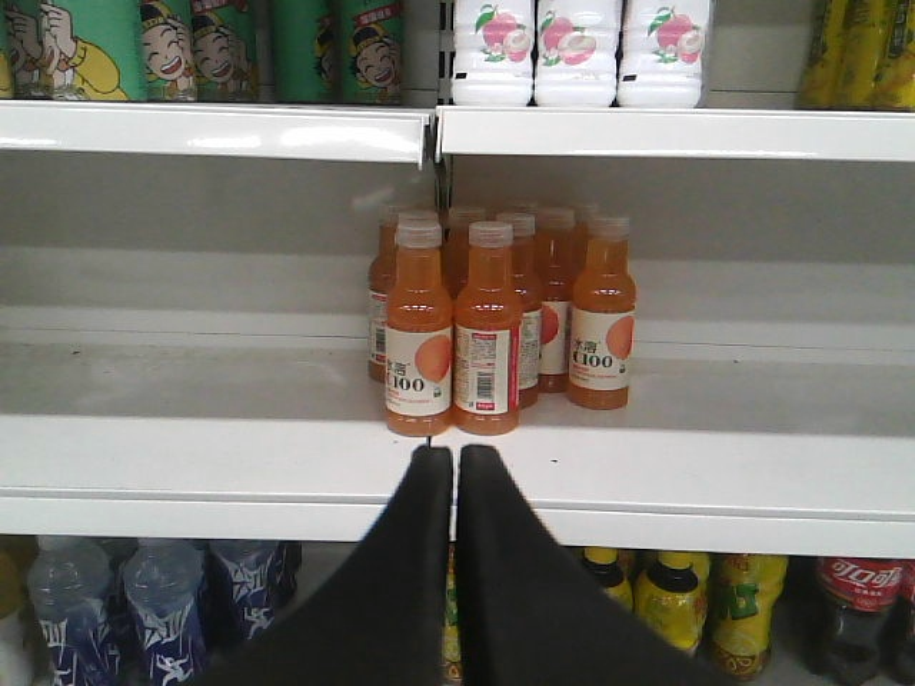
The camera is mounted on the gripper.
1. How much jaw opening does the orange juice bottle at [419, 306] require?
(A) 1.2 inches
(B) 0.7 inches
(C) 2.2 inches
(C) 2.2 inches
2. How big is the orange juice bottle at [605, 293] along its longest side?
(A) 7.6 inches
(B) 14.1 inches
(A) 7.6 inches
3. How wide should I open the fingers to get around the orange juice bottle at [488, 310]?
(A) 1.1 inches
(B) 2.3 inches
(B) 2.3 inches
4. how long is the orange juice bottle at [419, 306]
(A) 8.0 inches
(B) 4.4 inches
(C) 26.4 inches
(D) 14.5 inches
(A) 8.0 inches
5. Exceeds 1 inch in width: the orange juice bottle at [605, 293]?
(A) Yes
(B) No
(A) Yes
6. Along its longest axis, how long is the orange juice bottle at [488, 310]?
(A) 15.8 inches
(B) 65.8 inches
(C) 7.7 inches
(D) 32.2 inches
(C) 7.7 inches
